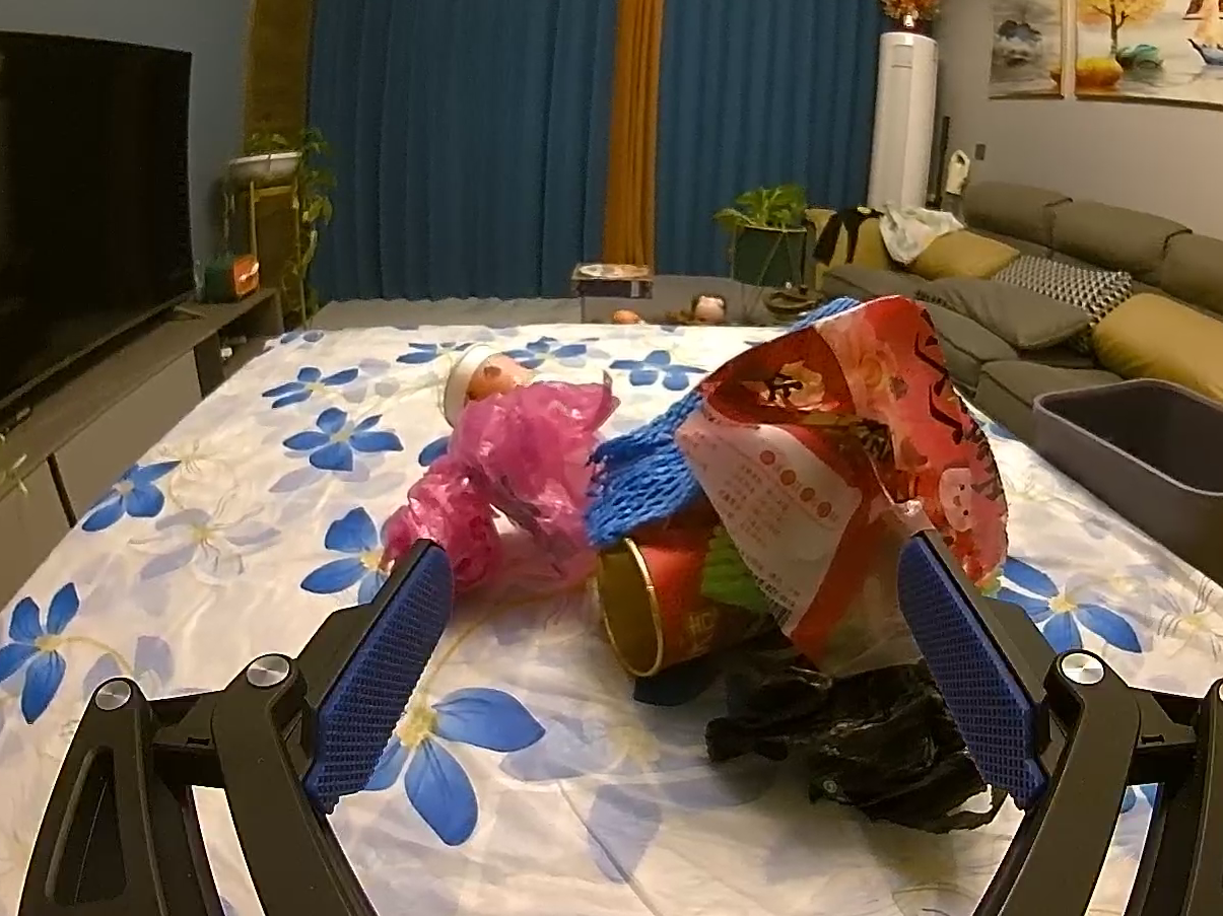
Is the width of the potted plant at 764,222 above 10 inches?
nope

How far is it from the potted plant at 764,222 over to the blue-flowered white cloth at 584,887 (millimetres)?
1544 millimetres

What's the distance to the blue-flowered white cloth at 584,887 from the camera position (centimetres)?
15.5 centimetres

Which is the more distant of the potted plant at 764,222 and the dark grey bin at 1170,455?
the potted plant

